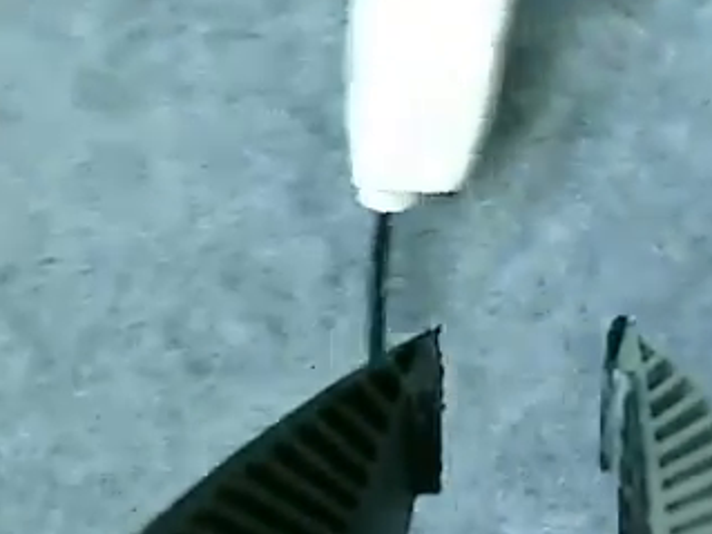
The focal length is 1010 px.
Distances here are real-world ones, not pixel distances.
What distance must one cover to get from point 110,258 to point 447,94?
8.0 centimetres

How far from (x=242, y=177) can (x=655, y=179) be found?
7.9 centimetres

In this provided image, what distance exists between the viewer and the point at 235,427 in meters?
0.219

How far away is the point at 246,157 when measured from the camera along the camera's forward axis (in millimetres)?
188

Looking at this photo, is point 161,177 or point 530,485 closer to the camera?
point 161,177

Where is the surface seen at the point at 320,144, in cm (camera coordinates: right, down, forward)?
(-0.7, -2.3, 18.7)

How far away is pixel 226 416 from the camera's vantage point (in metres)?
0.217

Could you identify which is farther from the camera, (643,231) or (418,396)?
(643,231)

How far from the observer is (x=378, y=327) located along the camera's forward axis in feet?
0.679

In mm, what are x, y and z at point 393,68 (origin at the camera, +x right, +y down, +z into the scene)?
(5, -29, 147)

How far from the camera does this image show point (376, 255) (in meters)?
0.199

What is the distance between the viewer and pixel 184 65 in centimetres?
18.0

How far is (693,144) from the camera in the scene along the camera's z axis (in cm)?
18.7

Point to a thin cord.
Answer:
(378, 280)

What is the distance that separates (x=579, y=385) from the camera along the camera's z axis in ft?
0.707

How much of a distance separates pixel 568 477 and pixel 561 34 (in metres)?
0.105

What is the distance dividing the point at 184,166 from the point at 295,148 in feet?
0.067

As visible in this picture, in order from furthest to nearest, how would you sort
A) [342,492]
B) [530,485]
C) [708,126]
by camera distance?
[530,485], [708,126], [342,492]
